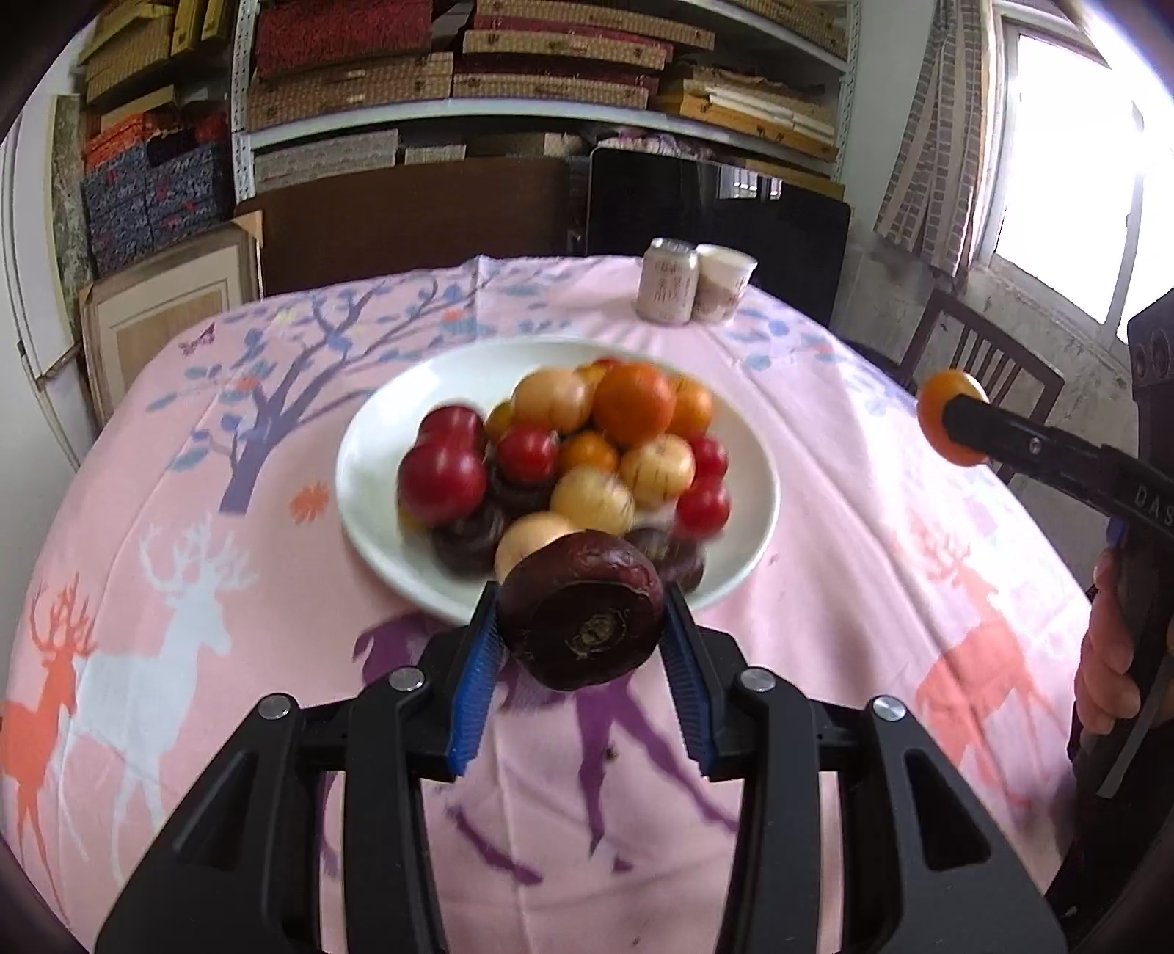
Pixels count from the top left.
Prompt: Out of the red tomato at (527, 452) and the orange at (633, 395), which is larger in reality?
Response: the orange

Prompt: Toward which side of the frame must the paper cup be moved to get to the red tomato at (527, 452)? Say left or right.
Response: left

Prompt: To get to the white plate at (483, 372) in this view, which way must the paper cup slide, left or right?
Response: left

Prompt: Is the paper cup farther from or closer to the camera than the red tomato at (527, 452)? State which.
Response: farther

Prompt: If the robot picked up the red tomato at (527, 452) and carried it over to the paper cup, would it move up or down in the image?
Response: up

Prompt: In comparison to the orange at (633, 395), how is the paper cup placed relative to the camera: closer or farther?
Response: farther

